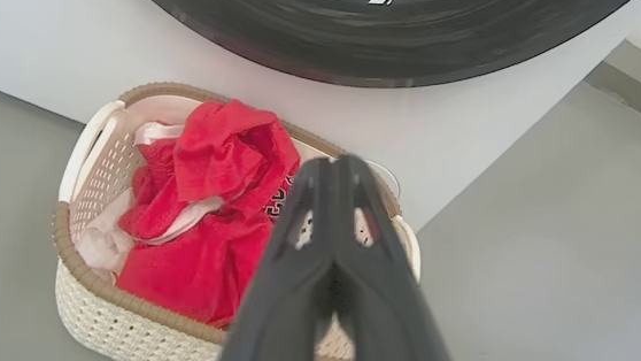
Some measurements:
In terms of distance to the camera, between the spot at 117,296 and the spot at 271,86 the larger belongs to the spot at 271,86.
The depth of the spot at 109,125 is 489 millimeters.
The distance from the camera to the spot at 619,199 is 1152 millimeters.
